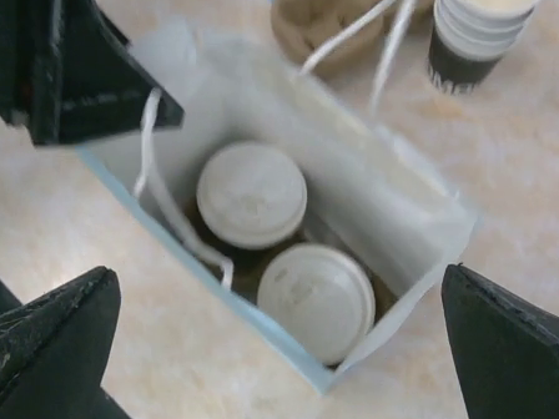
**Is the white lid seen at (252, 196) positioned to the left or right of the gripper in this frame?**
My answer: left.

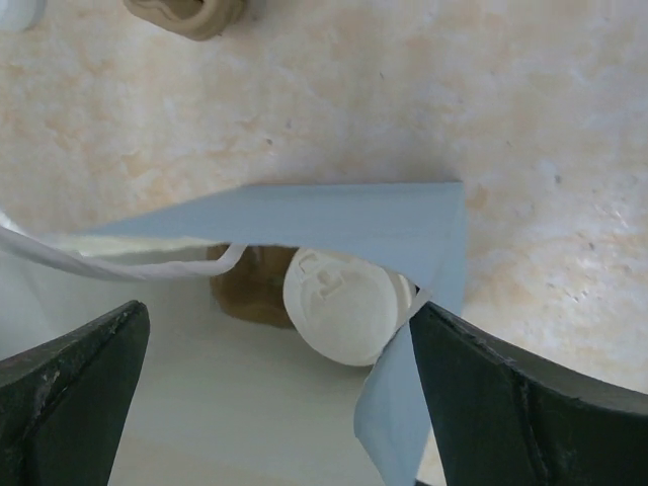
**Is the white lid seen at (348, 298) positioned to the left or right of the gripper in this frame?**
My answer: right.

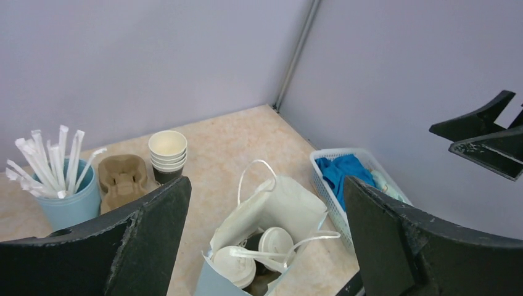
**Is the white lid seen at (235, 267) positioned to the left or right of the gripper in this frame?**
My answer: left.

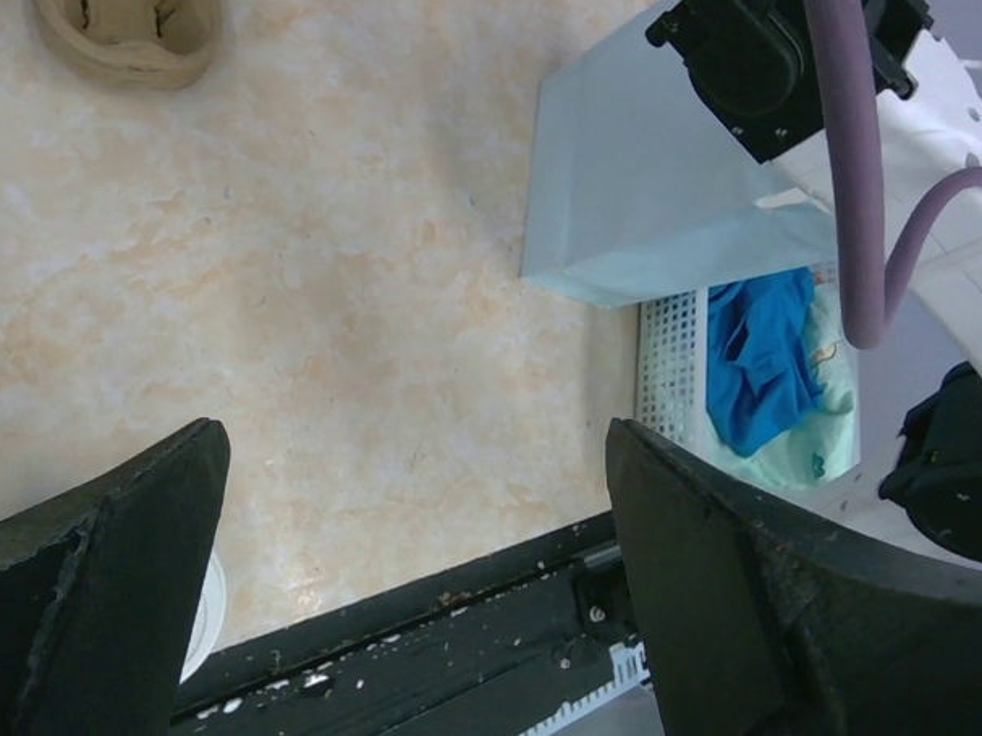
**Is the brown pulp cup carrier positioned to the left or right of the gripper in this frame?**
My answer: left.

